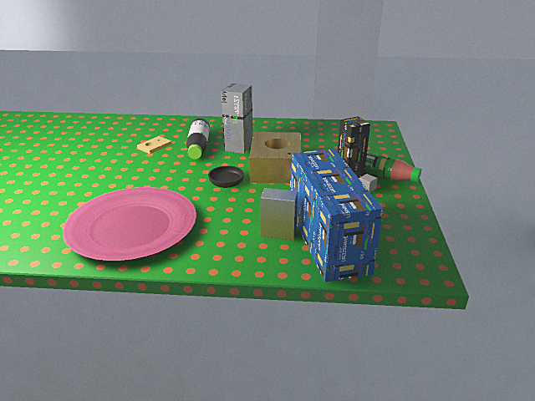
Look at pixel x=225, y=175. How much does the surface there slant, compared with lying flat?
approx. 1 degree
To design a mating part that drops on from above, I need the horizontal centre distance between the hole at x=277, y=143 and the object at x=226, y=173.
approx. 119 mm
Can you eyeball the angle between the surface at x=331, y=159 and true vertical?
approx. 90 degrees
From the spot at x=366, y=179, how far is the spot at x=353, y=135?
approx. 92 mm
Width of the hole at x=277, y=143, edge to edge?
approx. 52 mm
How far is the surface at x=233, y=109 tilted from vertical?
approx. 0 degrees
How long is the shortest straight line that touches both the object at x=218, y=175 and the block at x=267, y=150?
approx. 13 mm
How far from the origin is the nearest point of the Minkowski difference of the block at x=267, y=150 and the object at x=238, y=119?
approx. 24 mm
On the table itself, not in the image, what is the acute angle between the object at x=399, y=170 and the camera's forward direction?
approx. 59 degrees
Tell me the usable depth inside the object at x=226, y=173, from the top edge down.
approx. 12 mm
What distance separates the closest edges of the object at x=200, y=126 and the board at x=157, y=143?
approx. 44 mm
